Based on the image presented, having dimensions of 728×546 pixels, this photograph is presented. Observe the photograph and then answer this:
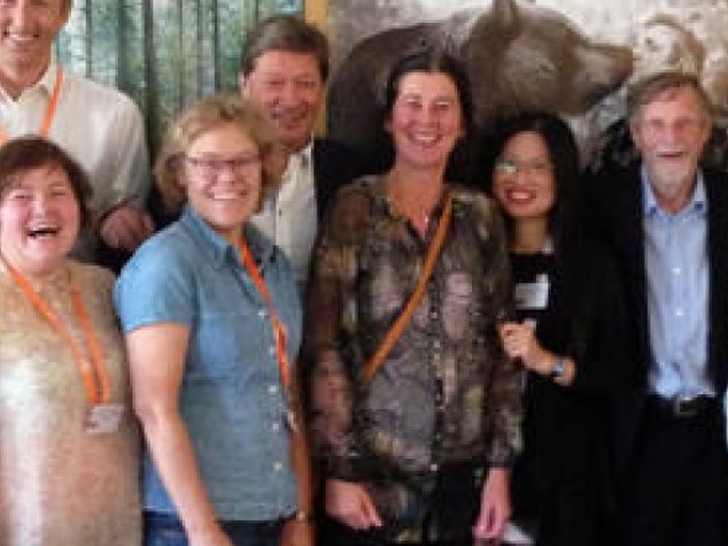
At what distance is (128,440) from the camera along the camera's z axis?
2.31 meters

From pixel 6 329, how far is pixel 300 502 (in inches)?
29.2

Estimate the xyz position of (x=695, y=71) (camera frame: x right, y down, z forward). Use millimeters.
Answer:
(968, -588, 3165)

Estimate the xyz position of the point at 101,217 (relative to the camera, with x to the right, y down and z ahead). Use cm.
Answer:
(-65, -14, 276)

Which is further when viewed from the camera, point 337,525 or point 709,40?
point 709,40

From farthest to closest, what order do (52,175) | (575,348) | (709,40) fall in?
(709,40) → (575,348) → (52,175)

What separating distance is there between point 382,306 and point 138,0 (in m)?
1.20

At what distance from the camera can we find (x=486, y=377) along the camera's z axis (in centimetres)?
258

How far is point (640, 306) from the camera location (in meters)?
2.81

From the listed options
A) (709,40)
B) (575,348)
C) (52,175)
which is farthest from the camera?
(709,40)

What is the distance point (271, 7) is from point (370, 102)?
383mm

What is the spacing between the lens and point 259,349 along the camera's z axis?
2.30 m

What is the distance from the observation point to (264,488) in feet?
7.62

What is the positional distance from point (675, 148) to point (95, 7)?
5.29 ft

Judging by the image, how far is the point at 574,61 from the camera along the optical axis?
3.16m

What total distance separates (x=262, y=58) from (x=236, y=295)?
75 centimetres

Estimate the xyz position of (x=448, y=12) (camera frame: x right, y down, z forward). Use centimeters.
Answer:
(24, -74, 311)

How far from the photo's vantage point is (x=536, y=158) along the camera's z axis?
269 centimetres

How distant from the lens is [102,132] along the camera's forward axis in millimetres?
2811

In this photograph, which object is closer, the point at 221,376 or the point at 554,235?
the point at 221,376

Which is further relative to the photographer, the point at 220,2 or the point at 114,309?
the point at 220,2

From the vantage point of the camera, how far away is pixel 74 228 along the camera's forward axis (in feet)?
7.42

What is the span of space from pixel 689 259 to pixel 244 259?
1.21 meters
